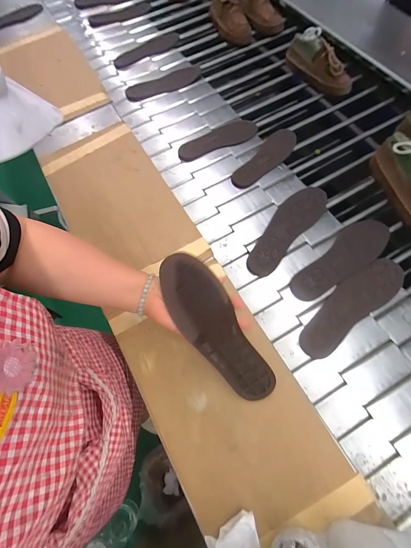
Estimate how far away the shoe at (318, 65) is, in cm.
75.5
